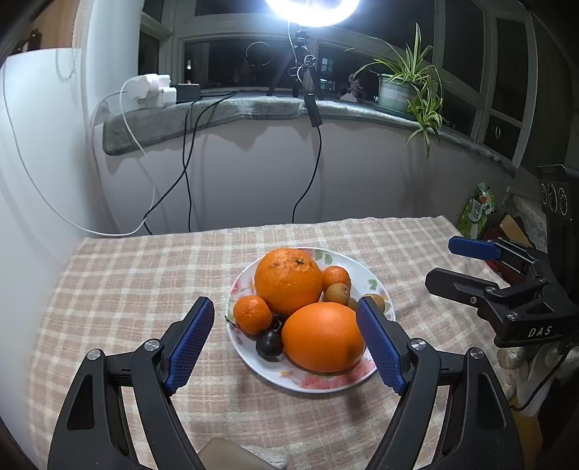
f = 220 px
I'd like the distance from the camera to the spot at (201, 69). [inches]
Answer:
Estimated at 32.7 inches.
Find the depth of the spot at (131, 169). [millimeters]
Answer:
Close to 387 millimeters.
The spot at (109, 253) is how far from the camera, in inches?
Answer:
That's 11.3 inches.
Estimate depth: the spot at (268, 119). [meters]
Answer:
It's roughly 0.389 meters from the lens.
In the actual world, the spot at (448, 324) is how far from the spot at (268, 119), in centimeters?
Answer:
Roughly 46.4 centimeters.
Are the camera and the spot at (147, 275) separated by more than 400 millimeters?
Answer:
No.
